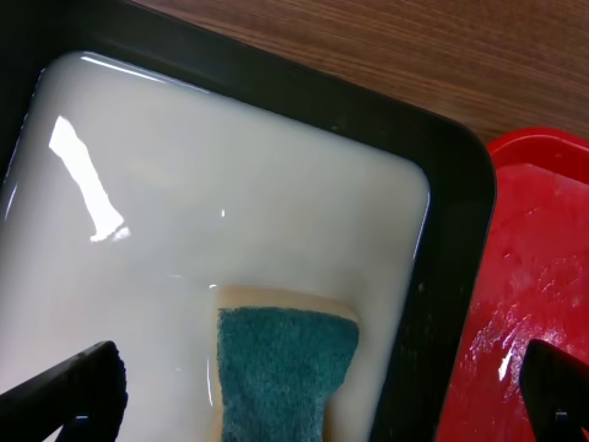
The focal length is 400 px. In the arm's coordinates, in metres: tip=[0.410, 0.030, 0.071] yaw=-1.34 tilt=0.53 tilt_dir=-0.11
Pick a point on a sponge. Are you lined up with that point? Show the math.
Sponge: at (286, 330)
Spot straight below the gripper: (294, 321)
Offset right in the picture ≈ -0.003 m
Offset up in the picture ≈ -0.003 m
Picture right, in the arm's axes = (cos(yaw), sin(yaw)) = (cos(-1.34), sin(-1.34)) = (0.229, -0.973)
Picture up, in the arm's axes = (-sin(yaw), cos(yaw)) = (0.973, 0.229)
Move = offset right × picture right + offset up × picture up = -0.003 × (0.229, -0.973) + (-0.003) × (0.973, 0.229) = (-0.004, 0.002) m
Goal = tip + move = (0.410, 0.030) + (-0.004, 0.002) = (0.406, 0.032) m
Distance to move = √((-0.004)² + 0.002²) = 0.004 m
Lined up (within 0.02 m)? 0.004 < 0.02, so yes
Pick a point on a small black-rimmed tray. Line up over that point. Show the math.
Small black-rimmed tray: at (7, 36)
Spot straight below the gripper: (294, 321)
Offset right in the picture ≈ -0.099 m
Offset up in the picture ≈ 0.096 m
Picture right, in the arm's axes = (cos(yaw), sin(yaw)) = (cos(-1.34), sin(-1.34)) = (0.229, -0.973)
Picture up, in the arm's axes = (-sin(yaw), cos(yaw)) = (0.973, 0.229)
Move = offset right × picture right + offset up × picture up = -0.099 × (0.229, -0.973) + 0.096 × (0.973, 0.229) = (0.071, 0.118) m
Goal = tip + move = (0.410, 0.030) + (0.071, 0.118) = (0.481, 0.148) m
Distance to move = √(0.071² + 0.118²) = 0.138 m
Lined up before the move (within 0.02 m)? 0.138 ≥ 0.02, so no
